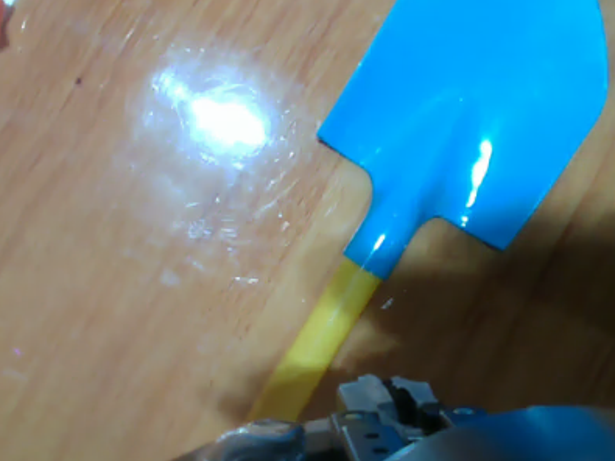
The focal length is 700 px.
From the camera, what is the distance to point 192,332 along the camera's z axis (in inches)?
12.59

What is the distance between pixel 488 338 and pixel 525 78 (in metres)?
0.115

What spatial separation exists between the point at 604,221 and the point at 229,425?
0.630 feet

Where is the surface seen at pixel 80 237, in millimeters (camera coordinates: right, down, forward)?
(-105, 3, 319)

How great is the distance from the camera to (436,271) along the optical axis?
323mm

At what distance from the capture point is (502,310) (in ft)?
1.061

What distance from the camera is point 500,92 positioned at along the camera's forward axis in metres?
0.311

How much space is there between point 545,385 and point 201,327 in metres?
0.157

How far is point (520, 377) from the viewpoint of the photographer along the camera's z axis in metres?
0.323

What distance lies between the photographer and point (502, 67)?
0.309 m

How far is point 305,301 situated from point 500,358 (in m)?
0.091

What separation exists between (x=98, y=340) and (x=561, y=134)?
0.733ft

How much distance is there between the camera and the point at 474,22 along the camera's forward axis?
30.7 cm

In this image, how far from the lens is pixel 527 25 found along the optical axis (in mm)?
306

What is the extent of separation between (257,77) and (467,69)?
0.092 meters

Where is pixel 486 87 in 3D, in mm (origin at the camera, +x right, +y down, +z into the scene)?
(77, -61, 311)

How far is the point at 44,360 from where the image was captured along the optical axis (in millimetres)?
318

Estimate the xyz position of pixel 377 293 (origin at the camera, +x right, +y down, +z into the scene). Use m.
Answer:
(0.032, 0.029, 0.321)
